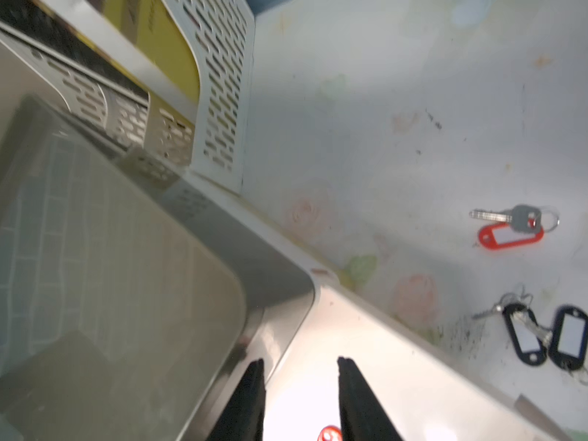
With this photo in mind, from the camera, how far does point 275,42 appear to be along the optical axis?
1.240 ft

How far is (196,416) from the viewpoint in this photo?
88mm

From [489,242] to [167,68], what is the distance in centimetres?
34.8

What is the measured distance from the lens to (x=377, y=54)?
0.315 m

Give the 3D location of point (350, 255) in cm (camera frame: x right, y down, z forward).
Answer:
(6.4, 3.8, 28.1)

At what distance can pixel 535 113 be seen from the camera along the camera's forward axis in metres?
0.243

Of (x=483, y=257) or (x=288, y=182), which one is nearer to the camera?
(x=483, y=257)

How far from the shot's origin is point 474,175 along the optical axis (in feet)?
0.825

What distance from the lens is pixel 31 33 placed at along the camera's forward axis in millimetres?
249

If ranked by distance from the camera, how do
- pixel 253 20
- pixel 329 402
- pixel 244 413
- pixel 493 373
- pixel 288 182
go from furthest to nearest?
1. pixel 253 20
2. pixel 288 182
3. pixel 493 373
4. pixel 329 402
5. pixel 244 413

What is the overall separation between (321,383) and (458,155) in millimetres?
247

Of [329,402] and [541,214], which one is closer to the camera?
[329,402]

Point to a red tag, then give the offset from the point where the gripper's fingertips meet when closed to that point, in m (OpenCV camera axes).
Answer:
(506, 230), offset (0.200, -0.044, 0.139)

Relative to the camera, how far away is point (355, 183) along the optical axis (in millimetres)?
295

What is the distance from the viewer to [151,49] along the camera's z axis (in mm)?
229

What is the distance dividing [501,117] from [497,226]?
4.15 inches

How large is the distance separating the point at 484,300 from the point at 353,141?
205 millimetres

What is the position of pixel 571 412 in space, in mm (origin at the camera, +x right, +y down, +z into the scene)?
(225, 146, 194)
